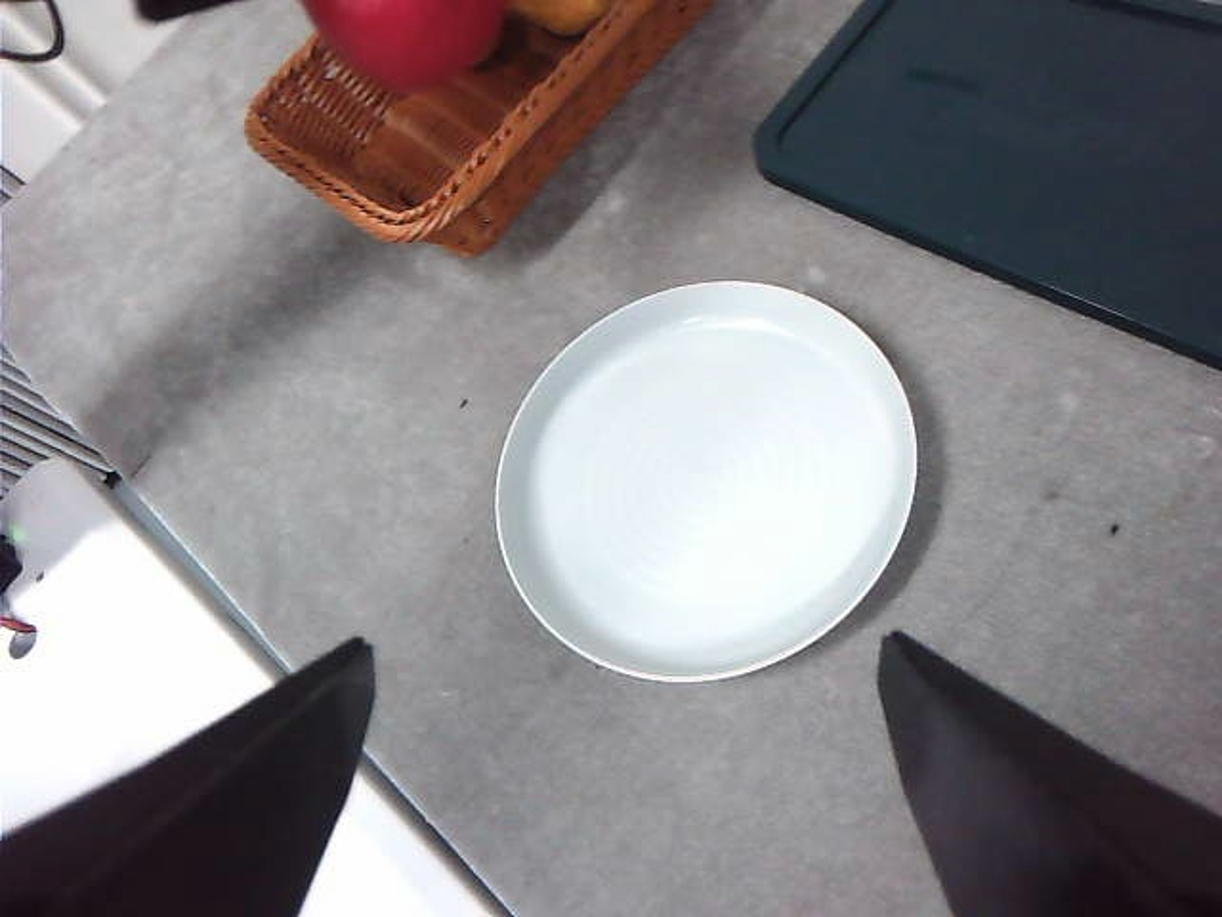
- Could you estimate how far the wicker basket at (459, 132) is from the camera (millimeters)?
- 525 millimeters or so.
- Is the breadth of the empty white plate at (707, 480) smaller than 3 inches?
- No.
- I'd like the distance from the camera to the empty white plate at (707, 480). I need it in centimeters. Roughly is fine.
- 38 centimeters from the camera.
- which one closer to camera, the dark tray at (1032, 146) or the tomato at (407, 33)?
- I'd say the tomato.
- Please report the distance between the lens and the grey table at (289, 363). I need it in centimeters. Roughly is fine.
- That's 51 centimeters.
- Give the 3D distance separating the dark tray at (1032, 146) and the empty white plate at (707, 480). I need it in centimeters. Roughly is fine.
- 21 centimeters or so.
